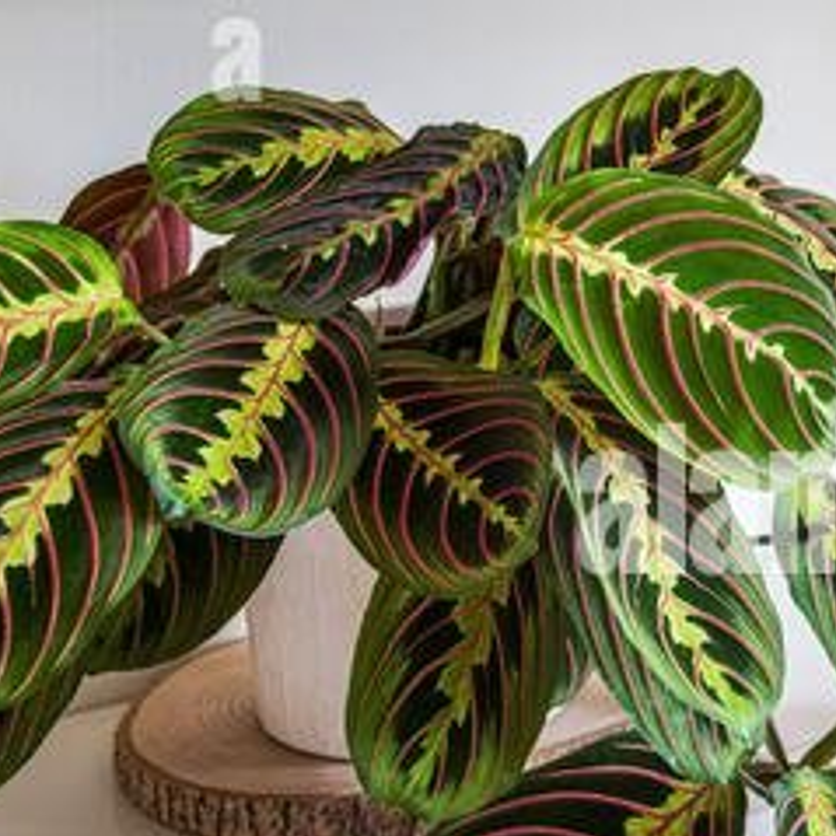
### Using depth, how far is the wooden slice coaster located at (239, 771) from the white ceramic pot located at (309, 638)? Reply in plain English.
It comes to 5.5 cm.

